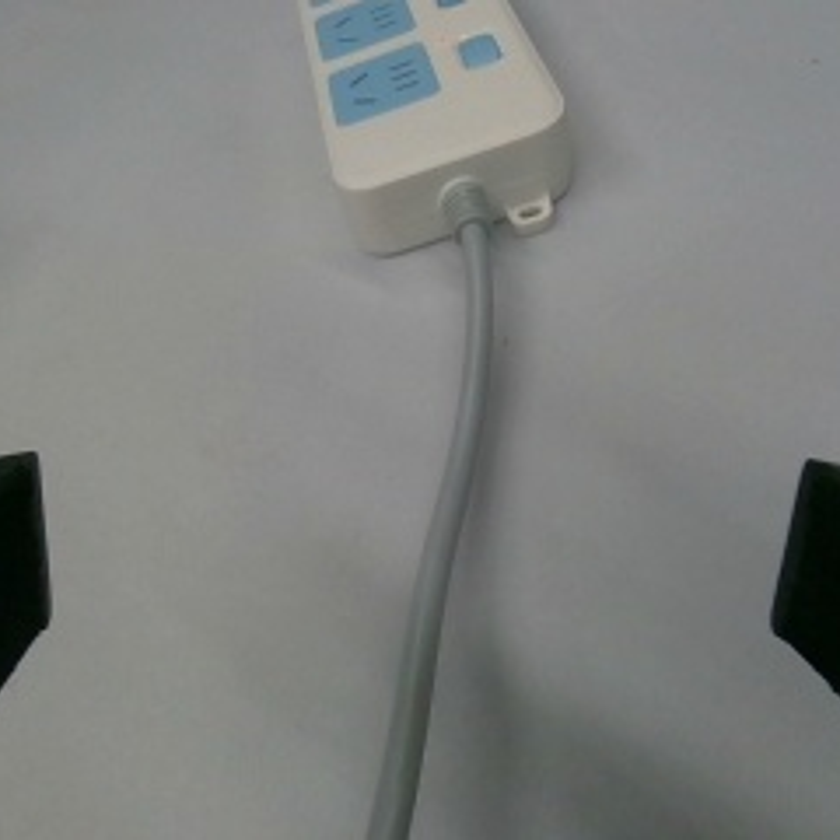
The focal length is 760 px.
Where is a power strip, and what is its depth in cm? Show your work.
Position in the image: (439, 92)
Endpoints: (325, 130), (560, 96)
Size in pixels = √((560 - 325)² + (130 - 96)²) = 237 px
Real size ≈ 7.2 cm
Distance from the camera = focal length · real size / size in pixels = 760 · 7.2 / 237 = 23.1 cm
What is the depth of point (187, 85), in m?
0.350
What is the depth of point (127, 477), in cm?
22.8
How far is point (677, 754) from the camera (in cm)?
14.3
